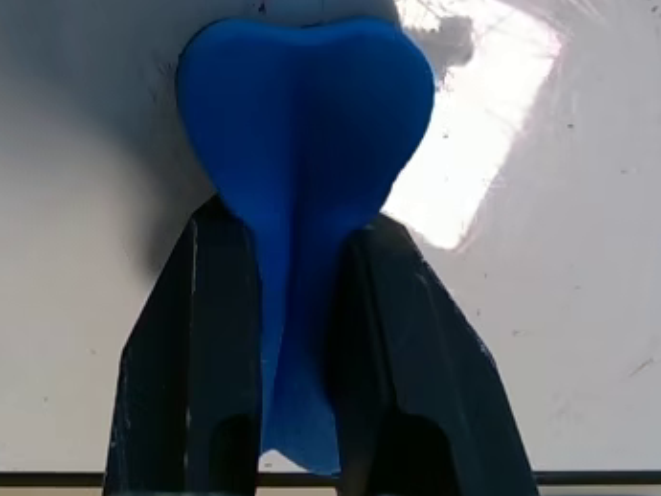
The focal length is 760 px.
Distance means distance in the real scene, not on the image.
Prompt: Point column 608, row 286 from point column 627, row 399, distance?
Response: They're about 38 millimeters apart.

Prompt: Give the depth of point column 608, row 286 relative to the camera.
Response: It's 165 millimeters away.

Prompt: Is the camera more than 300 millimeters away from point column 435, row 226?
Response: No

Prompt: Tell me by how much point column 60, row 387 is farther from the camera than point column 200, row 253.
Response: Point column 60, row 387 sits 66 millimeters further back.

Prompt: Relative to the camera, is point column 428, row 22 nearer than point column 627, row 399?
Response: Yes

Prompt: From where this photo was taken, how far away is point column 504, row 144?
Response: 138 millimeters or so.

